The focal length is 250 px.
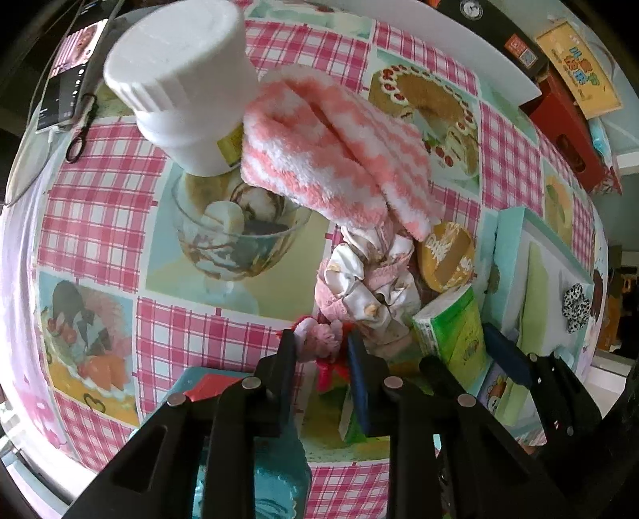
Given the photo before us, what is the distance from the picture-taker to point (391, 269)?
0.134 metres

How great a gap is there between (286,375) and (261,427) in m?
0.026

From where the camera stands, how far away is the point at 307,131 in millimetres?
94

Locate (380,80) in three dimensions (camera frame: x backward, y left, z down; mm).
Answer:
(-147, -50, -156)

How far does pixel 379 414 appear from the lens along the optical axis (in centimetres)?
6.8

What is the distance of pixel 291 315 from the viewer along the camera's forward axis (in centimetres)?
15.0

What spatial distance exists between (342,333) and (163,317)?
0.376ft

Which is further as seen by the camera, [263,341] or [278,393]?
[263,341]

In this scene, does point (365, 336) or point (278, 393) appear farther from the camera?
point (365, 336)

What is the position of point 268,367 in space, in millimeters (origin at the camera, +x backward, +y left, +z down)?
(-91, 20, 37)

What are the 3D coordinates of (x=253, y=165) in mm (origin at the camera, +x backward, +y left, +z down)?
(-103, 30, -50)

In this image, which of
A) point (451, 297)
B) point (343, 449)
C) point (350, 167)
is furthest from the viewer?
point (343, 449)

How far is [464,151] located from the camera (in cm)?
16.5

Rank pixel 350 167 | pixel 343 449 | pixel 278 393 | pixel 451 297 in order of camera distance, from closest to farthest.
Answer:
pixel 278 393, pixel 350 167, pixel 451 297, pixel 343 449

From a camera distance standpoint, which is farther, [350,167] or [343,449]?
[343,449]

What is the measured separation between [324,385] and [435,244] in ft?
0.365

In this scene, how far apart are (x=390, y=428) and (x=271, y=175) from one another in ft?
0.366

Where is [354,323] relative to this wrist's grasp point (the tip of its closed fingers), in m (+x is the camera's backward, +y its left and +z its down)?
(-0.006, -0.020, -0.007)

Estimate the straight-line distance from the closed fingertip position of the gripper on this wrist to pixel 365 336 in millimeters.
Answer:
30

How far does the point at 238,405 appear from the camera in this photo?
6.6 centimetres

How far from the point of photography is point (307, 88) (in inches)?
3.59

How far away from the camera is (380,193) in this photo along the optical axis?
0.399ft

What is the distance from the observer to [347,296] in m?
0.135

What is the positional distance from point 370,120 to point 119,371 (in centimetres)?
23.3

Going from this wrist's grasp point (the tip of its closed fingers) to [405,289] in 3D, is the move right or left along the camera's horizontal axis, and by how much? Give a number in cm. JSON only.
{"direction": "right", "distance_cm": 5.1}

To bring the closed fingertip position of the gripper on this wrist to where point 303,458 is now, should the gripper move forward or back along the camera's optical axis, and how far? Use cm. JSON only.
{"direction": "back", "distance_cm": 5.0}

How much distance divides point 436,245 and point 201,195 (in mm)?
154
